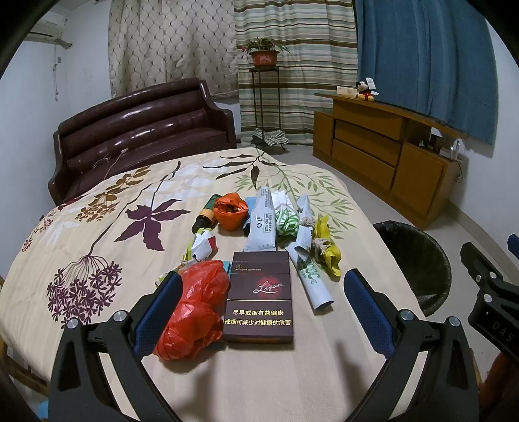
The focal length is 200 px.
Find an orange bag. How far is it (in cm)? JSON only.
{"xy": [229, 208], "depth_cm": 24.8}
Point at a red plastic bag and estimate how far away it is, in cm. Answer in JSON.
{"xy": [193, 326], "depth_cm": 12.0}
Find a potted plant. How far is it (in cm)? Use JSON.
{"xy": [262, 49], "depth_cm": 140.1}
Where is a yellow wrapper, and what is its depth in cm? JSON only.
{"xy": [332, 257], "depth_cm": 18.1}
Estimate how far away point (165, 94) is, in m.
1.70
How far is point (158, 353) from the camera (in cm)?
10.8
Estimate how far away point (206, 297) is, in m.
0.14
